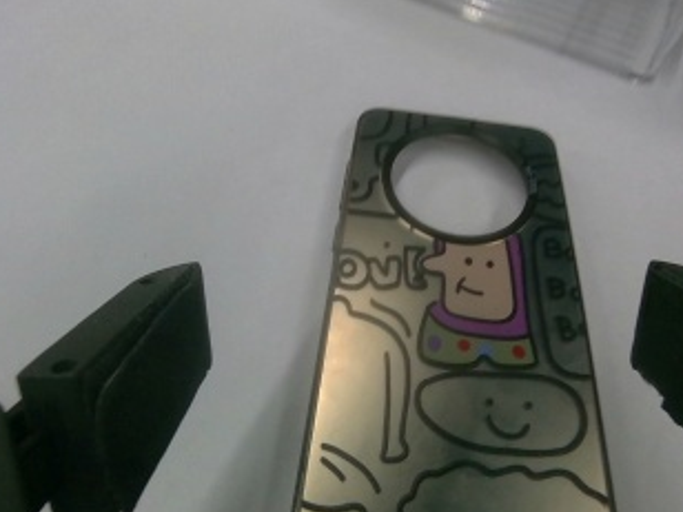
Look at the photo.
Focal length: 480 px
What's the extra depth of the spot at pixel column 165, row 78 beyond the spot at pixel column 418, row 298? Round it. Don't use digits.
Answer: seven centimetres
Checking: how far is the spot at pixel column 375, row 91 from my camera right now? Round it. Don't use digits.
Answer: twenty-one centimetres
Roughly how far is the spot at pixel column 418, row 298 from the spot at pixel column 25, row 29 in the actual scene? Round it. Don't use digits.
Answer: twenty-two centimetres
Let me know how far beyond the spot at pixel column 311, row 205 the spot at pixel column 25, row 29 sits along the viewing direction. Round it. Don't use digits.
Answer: five centimetres
